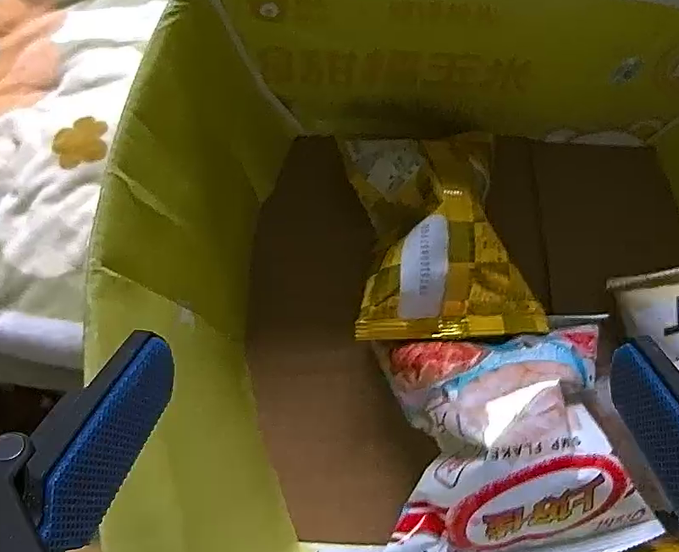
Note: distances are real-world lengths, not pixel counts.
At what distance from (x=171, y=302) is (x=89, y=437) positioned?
11.0 cm

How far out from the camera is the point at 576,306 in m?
0.256

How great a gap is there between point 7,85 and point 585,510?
0.673 m

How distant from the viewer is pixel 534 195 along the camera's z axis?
273 mm

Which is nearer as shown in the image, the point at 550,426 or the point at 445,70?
the point at 550,426

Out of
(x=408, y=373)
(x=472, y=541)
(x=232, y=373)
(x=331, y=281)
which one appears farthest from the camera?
(x=331, y=281)

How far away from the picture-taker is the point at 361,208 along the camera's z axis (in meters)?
0.270

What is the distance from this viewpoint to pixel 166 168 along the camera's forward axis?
0.180 m

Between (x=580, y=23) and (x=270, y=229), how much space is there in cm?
18.2

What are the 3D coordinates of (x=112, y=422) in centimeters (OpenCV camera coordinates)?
(-4.2, 2.8, 8.7)

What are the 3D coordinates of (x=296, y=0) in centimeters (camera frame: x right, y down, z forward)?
(-2.0, -11.1, 19.1)

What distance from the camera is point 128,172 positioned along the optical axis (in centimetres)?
15.7

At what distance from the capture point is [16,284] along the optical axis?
1.469 ft

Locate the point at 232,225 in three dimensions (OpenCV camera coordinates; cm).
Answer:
(-5.0, -2.3, 23.9)

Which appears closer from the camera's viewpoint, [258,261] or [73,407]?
[73,407]

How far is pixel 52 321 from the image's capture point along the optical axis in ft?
1.460

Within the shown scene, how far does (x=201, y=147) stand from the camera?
20.3 cm

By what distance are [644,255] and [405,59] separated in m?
0.175

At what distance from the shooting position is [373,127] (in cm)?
27.6

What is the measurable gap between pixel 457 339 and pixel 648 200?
16.5 cm

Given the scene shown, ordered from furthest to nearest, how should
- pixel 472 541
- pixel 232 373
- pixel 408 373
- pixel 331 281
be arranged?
pixel 331 281
pixel 232 373
pixel 408 373
pixel 472 541

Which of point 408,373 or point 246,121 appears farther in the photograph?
point 246,121

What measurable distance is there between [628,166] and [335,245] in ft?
0.606
